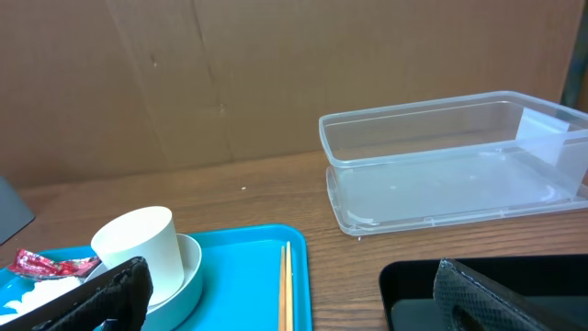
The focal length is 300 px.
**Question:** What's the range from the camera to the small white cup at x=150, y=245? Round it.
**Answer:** 28 cm.

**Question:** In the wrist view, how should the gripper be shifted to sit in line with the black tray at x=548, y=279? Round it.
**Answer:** Right 22 cm / down 12 cm.

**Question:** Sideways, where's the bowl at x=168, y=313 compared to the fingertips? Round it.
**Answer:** Left 11 cm.

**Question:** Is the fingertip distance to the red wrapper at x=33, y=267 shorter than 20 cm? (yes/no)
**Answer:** No.

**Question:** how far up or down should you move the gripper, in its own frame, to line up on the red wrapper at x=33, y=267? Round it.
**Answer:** Down 20 cm.

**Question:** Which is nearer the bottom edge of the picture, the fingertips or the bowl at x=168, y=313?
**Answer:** The bowl at x=168, y=313.

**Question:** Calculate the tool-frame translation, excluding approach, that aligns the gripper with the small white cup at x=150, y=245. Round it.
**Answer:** Left 13 cm / down 11 cm.

